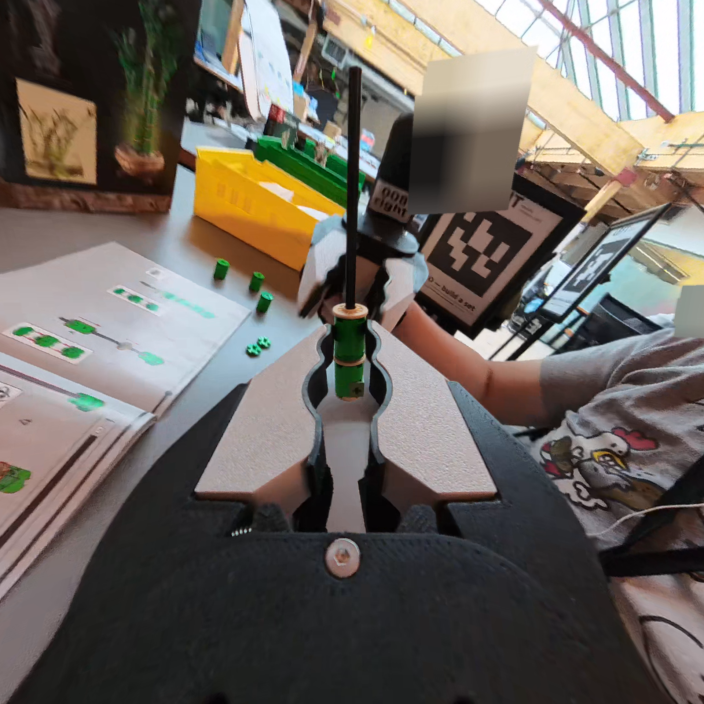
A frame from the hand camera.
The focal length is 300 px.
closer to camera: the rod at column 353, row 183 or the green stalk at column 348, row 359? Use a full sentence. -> In the depth comparison of the rod at column 353, row 183 and the green stalk at column 348, row 359, the closer one is the rod.
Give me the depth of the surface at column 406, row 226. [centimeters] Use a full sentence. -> Along the camera's viewing axis, the surface at column 406, row 226 is 28.1 cm out.
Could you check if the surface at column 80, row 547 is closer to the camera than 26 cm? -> yes
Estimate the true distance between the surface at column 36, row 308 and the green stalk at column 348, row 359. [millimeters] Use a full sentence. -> Taking depth into account, the surface at column 36, row 308 and the green stalk at column 348, row 359 are 271 mm apart.
